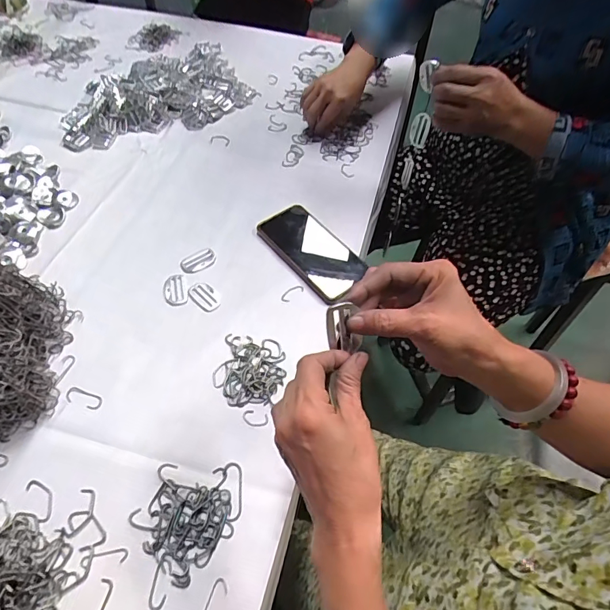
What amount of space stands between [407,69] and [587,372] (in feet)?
4.11

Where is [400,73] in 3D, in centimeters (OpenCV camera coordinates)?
(19.3, -46.9, 86.9)

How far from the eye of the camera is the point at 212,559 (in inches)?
15.21

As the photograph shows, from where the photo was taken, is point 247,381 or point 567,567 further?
point 247,381

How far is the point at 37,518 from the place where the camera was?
40.2 centimetres

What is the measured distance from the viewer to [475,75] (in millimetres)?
489

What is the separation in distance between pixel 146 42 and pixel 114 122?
1.033 ft

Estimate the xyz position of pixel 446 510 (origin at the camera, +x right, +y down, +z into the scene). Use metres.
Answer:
(0.161, 0.234, 0.489)

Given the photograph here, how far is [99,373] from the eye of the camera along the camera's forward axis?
487mm

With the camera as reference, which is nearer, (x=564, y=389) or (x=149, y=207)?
(x=564, y=389)

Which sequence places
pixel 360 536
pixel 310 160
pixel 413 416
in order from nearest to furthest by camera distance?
pixel 360 536 → pixel 310 160 → pixel 413 416

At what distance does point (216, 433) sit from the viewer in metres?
0.45

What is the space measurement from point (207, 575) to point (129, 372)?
228 millimetres

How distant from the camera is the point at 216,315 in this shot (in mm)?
532

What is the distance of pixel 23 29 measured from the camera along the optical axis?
0.92m

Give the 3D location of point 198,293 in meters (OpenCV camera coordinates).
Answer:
(-0.138, -0.015, 0.552)

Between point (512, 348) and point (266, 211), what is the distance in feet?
1.44

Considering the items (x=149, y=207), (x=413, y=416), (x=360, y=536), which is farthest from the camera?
(x=413, y=416)

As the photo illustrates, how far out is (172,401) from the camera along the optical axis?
46.9cm

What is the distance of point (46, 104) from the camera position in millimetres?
784

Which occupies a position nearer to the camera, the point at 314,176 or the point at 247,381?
the point at 247,381

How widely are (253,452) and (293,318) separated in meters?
0.17

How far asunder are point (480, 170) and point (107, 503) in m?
0.70
